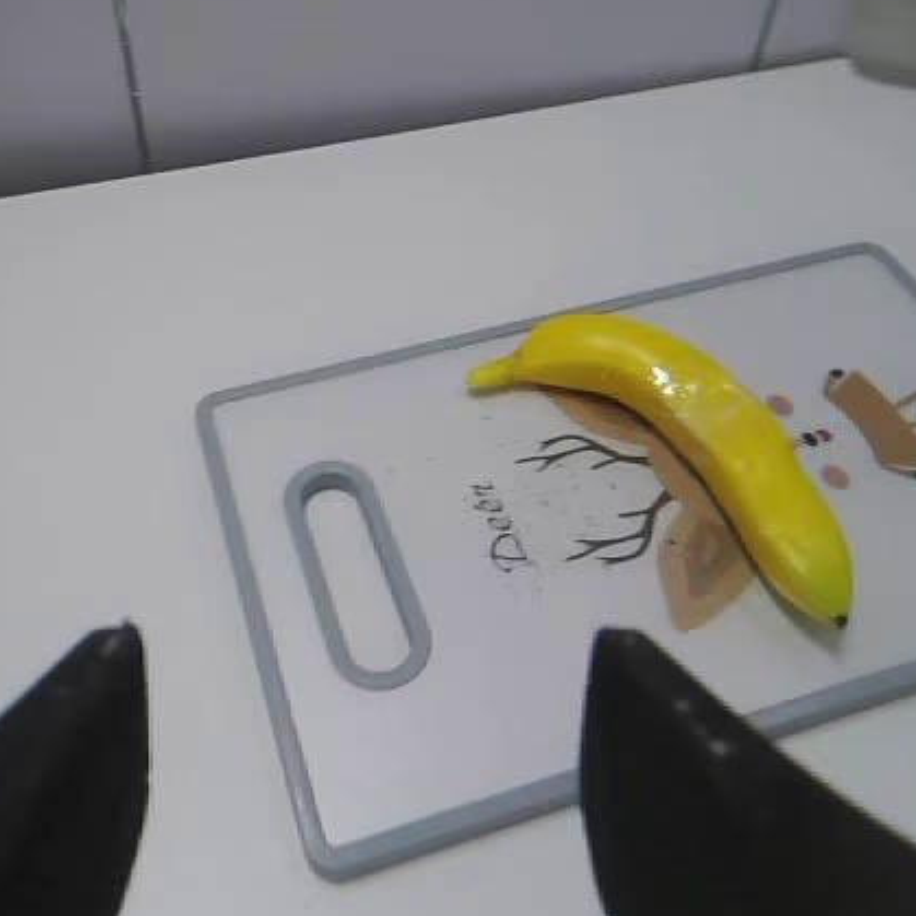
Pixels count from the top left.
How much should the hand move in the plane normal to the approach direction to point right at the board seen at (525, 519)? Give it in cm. Move the gripper 7.4 cm right and 12.7 cm down.
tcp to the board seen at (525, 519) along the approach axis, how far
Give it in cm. About 31.6 cm, forward only.
